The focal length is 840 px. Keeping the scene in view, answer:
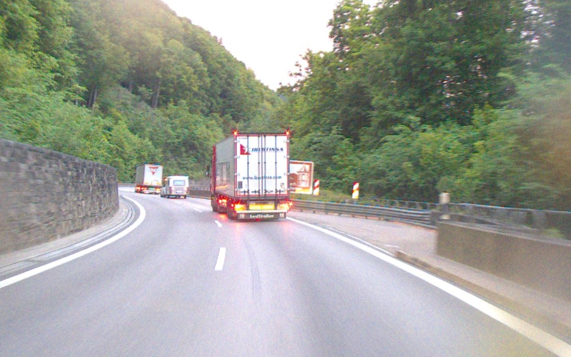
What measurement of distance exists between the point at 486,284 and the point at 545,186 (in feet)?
62.4

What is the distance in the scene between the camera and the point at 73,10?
74.6m

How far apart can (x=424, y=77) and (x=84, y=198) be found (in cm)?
4301

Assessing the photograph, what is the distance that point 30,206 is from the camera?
21.7 m

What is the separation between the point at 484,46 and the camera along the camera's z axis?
228 ft

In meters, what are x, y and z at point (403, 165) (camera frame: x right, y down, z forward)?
(7.84, -0.81, 55.42)

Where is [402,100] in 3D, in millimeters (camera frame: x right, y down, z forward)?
(9646, -6158, 68950)

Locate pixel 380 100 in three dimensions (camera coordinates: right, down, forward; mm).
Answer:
(8031, -6266, 70394)

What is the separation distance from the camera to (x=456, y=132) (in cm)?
6184

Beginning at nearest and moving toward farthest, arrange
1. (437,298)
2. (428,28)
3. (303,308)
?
(303,308) < (437,298) < (428,28)

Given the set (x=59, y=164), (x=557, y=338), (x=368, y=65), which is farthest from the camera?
(x=368, y=65)

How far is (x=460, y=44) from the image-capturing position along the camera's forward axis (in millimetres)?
70027

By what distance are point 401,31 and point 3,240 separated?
53533 millimetres

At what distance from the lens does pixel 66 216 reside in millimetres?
26597

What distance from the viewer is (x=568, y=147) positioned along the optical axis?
3002 cm

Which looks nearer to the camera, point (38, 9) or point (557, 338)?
point (557, 338)

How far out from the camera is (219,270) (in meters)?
16.0

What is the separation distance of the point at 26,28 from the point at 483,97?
1396 inches

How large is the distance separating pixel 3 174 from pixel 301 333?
12.6 metres

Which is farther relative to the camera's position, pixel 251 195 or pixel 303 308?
pixel 251 195

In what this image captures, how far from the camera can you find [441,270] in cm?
1494

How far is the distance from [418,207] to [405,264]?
32364 mm

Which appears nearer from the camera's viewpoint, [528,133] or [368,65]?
[528,133]
